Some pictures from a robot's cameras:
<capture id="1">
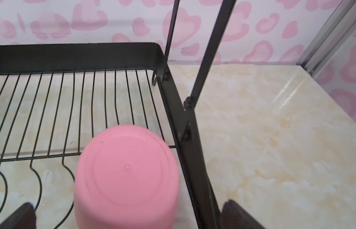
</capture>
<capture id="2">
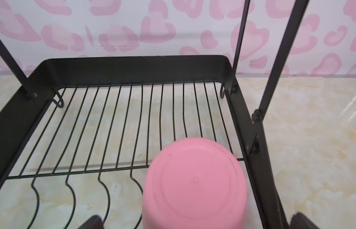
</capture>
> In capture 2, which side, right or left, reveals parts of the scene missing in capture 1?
left
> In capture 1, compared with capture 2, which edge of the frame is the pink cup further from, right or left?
right
